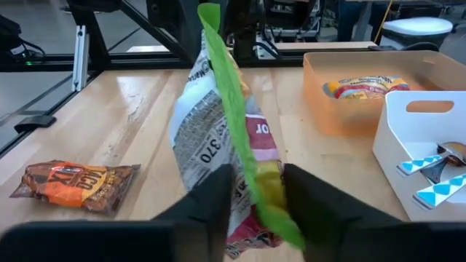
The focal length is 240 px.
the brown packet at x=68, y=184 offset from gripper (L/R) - left 8.0 in
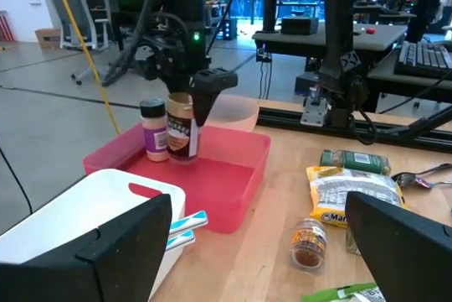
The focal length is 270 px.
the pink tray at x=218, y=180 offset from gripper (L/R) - left 1.3 in
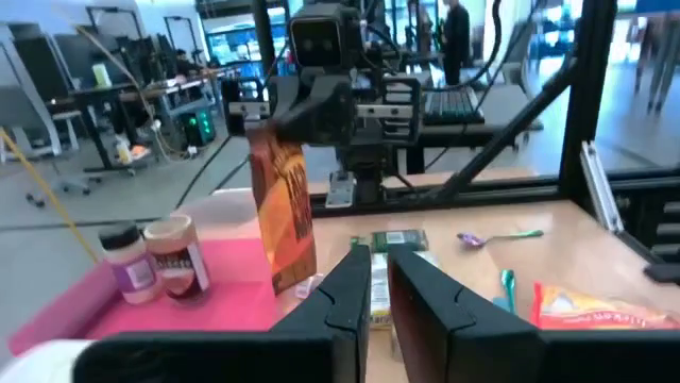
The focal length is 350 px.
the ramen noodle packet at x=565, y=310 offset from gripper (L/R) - right 8.4 in
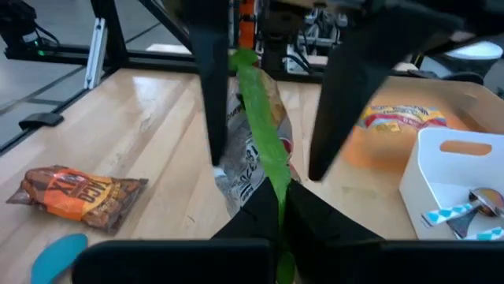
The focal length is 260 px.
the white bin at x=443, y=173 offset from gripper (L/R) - right 9.2 in
